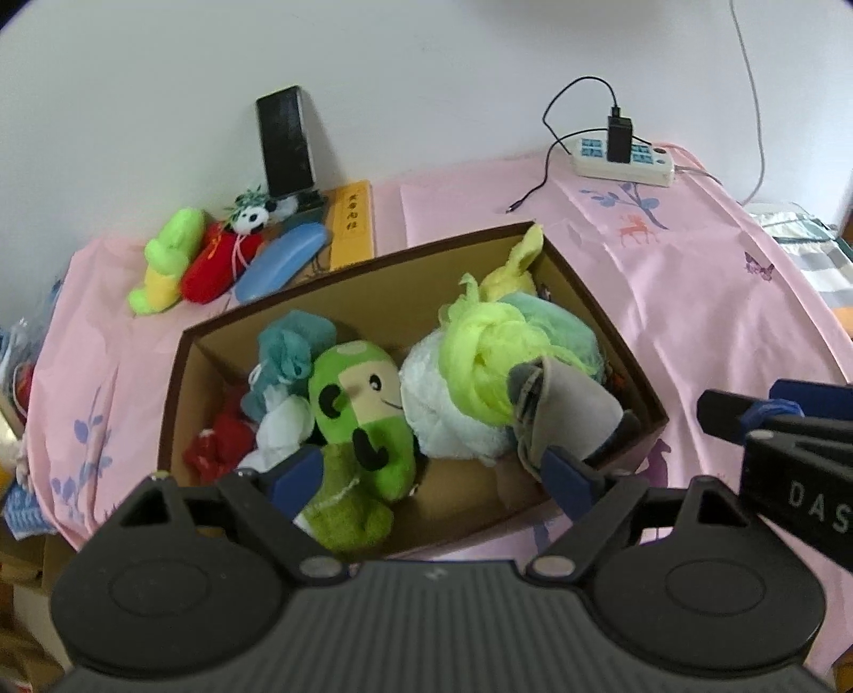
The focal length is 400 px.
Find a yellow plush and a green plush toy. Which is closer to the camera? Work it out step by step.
Yellow plush: at (176, 246), depth ~ 49.0 cm
Green plush toy: at (353, 386), depth ~ 28.6 cm
Depths: 28.6 < 49.0
Closer: green plush toy
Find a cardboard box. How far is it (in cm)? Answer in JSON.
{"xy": [389, 299], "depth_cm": 34.1}
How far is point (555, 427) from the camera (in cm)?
18.0
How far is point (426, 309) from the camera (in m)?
0.360
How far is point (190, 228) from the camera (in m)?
0.518
